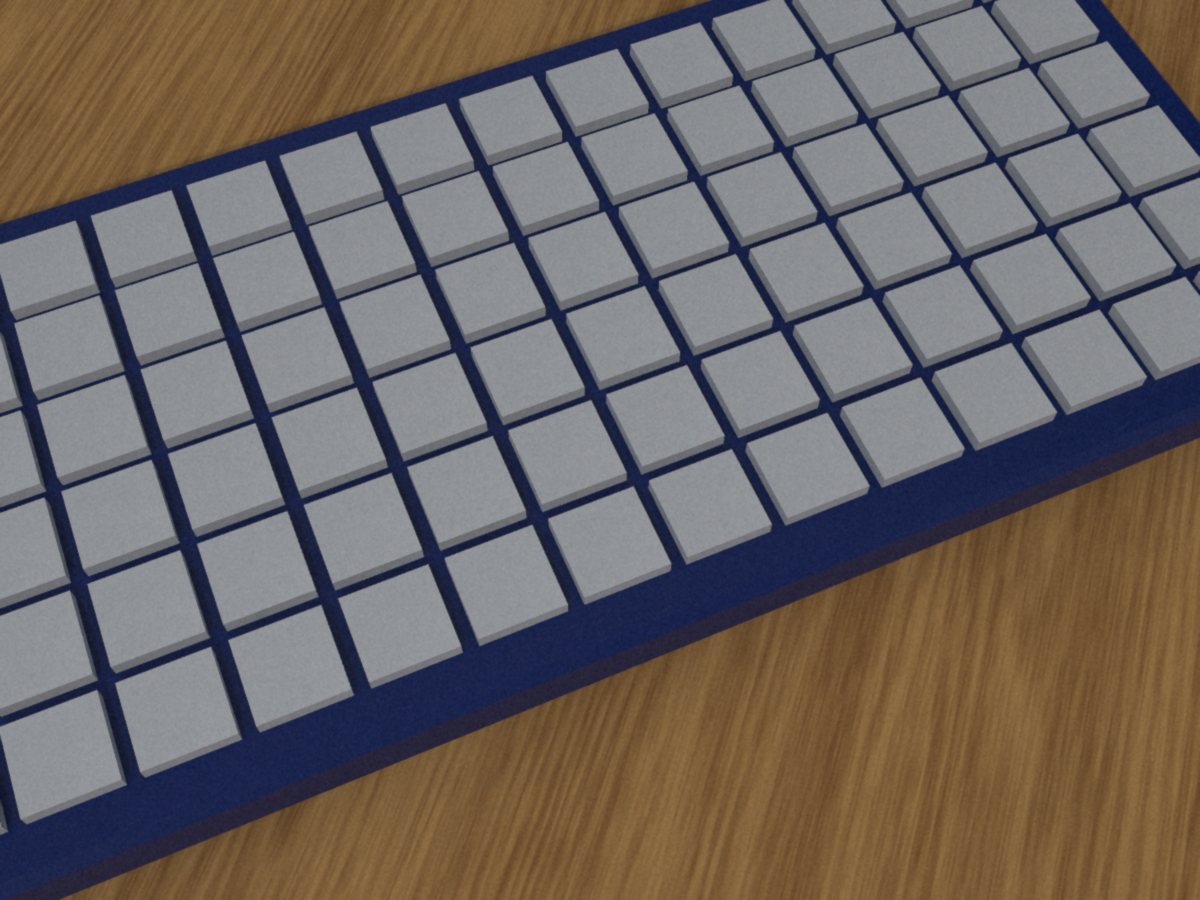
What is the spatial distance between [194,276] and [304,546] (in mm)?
60

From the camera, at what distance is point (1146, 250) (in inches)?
11.06

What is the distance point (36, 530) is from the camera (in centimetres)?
25.2

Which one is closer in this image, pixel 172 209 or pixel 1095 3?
pixel 172 209

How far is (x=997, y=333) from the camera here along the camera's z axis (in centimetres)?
27.2

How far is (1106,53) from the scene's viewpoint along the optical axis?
0.305 metres

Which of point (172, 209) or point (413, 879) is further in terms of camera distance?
point (172, 209)

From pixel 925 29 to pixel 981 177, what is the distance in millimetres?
40

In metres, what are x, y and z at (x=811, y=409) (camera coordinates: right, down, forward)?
(0.038, -0.007, 0.267)

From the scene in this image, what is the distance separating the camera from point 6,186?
12.18 inches

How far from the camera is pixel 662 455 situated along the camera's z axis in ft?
0.851

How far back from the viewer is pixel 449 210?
0.936 feet

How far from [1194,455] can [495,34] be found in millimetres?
174

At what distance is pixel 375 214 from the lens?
28.5cm

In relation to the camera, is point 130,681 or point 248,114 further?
point 248,114

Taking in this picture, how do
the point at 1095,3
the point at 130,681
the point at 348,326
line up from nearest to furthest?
the point at 130,681 → the point at 348,326 → the point at 1095,3

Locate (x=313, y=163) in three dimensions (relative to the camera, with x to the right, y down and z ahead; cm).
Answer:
(-5.7, -5.7, 29.1)

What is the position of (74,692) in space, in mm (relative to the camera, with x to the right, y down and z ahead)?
(-86, 40, 241)

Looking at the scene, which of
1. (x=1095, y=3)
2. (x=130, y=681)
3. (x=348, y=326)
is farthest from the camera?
(x=1095, y=3)

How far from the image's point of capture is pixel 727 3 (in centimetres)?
31.6

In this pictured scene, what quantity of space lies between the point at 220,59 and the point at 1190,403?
0.707 feet

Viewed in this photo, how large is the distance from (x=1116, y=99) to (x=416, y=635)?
0.179 m

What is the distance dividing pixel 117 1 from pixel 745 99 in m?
0.147
